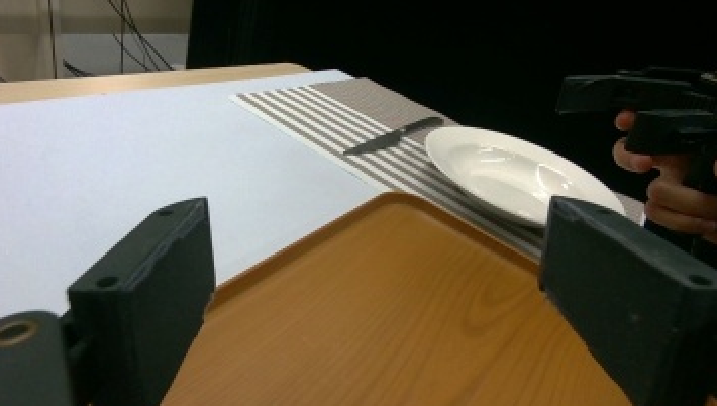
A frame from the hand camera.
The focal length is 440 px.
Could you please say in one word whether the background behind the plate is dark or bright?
Dark
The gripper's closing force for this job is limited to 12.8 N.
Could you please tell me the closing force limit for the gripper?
The gripper's closing force is limited to 12.8 N.
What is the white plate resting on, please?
A striped placemat
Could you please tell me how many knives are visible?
One knife
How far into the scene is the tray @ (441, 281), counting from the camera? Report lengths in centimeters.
32.8cm
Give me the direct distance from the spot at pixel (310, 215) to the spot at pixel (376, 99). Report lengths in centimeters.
35.4cm
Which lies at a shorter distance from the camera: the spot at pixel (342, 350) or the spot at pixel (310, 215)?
The spot at pixel (342, 350)
